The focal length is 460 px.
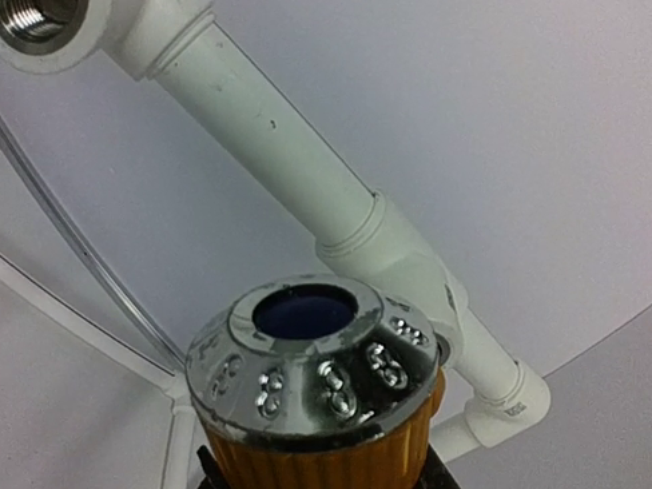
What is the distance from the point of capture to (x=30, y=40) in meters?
0.08

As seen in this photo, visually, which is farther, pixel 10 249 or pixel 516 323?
pixel 516 323

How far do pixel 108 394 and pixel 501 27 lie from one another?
1.874 feet

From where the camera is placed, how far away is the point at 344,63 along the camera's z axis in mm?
448

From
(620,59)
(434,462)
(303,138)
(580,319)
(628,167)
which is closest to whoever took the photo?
(434,462)

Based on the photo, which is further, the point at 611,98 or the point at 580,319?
the point at 580,319

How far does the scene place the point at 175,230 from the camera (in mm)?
545

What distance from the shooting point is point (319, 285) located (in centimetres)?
7.7

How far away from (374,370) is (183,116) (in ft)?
1.61

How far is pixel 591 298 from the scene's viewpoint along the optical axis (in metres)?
0.49

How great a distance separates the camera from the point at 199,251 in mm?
550

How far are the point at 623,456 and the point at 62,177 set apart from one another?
739 mm

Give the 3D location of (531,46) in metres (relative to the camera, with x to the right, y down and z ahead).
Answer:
(0.210, -0.200, 0.408)

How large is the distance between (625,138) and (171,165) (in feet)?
1.70

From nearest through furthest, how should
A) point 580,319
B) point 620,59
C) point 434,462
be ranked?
point 434,462, point 620,59, point 580,319

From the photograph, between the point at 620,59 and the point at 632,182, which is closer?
the point at 620,59

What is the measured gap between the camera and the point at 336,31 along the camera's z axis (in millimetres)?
438

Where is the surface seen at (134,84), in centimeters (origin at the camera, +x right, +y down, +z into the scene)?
(-22.7, -18.7, 49.0)

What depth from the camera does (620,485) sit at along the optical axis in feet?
1.09

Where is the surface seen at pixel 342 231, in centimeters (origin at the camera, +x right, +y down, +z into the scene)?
(0.5, -0.4, 14.9)

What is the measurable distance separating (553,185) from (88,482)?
0.57 m

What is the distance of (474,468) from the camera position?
48.8cm

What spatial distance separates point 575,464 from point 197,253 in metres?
0.49
